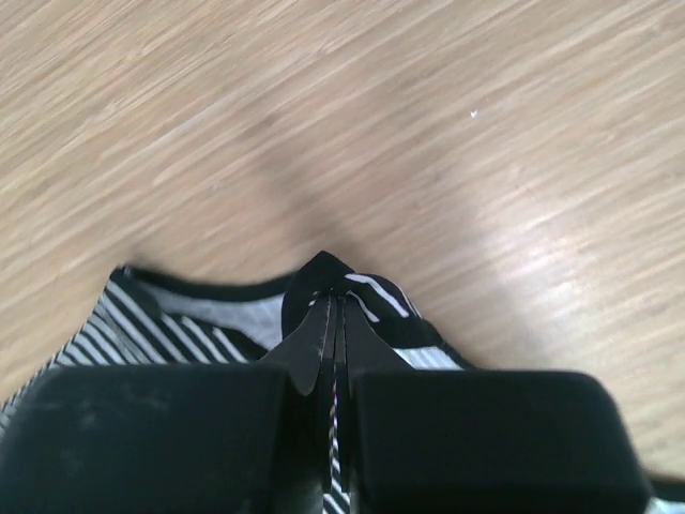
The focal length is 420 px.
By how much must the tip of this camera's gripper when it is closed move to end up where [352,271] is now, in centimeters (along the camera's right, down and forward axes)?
(0.8, -0.9, 9.2)

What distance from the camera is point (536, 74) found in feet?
0.717

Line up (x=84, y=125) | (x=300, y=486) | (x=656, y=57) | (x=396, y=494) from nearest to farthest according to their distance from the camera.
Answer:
1. (x=396, y=494)
2. (x=300, y=486)
3. (x=656, y=57)
4. (x=84, y=125)

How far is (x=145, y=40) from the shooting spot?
24.3 centimetres

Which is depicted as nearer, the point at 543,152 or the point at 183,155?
the point at 543,152

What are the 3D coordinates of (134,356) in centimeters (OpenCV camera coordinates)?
(-13.3, 6.3, 26.4)

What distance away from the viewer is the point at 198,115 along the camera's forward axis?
244 millimetres

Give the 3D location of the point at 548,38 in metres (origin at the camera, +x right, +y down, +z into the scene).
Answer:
(0.106, -0.114, 0.216)

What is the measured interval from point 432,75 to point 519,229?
3.78 inches

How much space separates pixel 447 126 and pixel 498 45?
0.159ft

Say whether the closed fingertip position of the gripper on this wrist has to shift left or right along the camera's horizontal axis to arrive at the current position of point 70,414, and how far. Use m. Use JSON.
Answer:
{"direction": "left", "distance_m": 0.018}

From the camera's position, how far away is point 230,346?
25.6 cm

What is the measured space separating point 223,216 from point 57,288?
0.406ft

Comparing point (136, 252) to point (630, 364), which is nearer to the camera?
point (630, 364)

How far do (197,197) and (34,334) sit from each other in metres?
0.148

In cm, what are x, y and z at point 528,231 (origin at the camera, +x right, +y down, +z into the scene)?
(10.1, -1.3, 22.8)

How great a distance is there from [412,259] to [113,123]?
0.196m

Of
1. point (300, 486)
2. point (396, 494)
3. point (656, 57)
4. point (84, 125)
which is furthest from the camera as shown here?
point (84, 125)

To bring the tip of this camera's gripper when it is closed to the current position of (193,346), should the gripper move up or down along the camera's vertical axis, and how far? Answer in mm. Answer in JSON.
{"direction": "down", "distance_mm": 38}

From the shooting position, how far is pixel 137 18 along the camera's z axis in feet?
0.793

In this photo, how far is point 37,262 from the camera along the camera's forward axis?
0.268 meters

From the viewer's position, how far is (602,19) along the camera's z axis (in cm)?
21.2

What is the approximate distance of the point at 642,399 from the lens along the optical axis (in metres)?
0.230

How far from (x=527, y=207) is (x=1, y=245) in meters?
0.326

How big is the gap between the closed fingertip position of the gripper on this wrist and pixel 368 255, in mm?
95

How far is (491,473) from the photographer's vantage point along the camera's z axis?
0.029 metres
